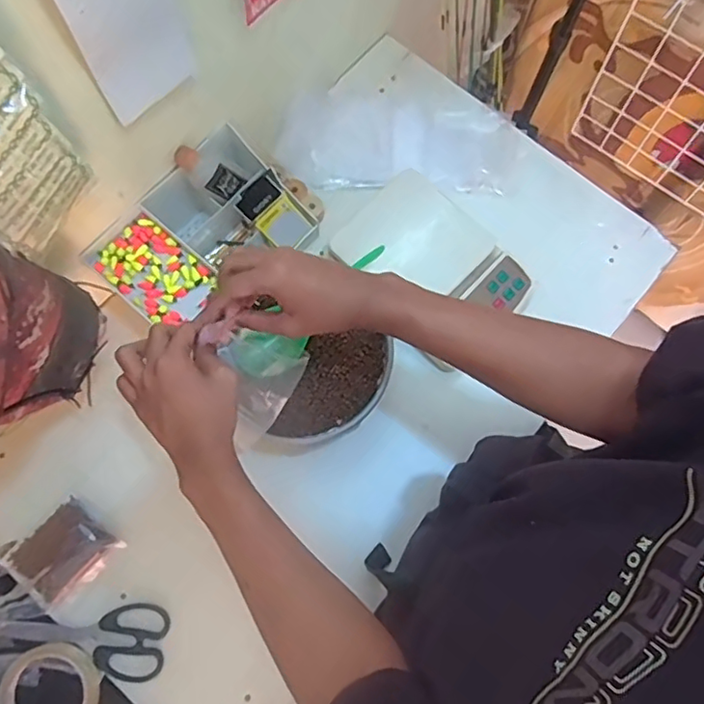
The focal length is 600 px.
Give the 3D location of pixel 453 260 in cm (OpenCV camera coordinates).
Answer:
(12.2, -10.9, 71.8)

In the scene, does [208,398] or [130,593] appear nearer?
[208,398]

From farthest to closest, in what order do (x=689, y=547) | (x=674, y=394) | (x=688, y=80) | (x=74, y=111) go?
1. (x=688, y=80)
2. (x=74, y=111)
3. (x=674, y=394)
4. (x=689, y=547)

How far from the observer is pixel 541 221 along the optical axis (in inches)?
30.25

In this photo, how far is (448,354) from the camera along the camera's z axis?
1.536 feet

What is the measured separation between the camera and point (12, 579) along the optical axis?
2.092 ft

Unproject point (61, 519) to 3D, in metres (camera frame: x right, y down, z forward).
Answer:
(-0.313, 0.180, 0.644)

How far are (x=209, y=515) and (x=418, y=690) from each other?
0.20m

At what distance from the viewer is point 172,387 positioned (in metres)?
0.47

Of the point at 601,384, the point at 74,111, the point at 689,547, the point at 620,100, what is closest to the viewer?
the point at 689,547

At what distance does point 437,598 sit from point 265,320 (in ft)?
0.81

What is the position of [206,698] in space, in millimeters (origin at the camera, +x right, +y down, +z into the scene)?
(-151, 360, 620)

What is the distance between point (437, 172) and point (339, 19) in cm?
22.9

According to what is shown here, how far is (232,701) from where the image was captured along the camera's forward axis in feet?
2.04

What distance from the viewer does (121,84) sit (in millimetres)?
531

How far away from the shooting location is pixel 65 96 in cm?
50.0

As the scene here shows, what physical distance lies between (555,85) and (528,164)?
49.4cm

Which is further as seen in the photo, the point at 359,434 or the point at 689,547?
the point at 359,434

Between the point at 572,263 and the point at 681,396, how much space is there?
1.498 ft

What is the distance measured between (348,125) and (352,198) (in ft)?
0.33

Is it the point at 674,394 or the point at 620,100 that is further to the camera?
the point at 620,100

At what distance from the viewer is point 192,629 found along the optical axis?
642 mm

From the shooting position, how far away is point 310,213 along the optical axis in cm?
73.4
